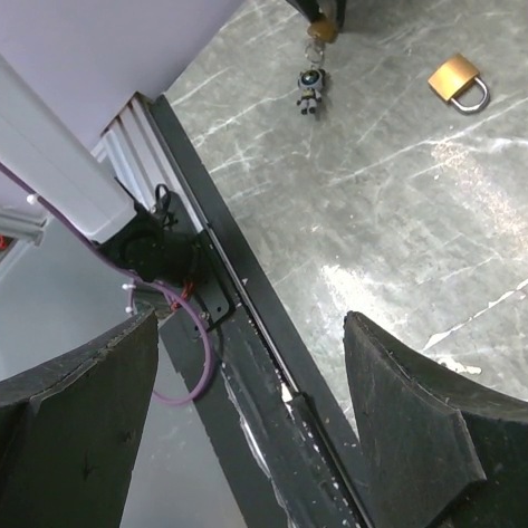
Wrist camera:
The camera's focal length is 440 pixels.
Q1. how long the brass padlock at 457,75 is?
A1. Approx. 6 centimetres

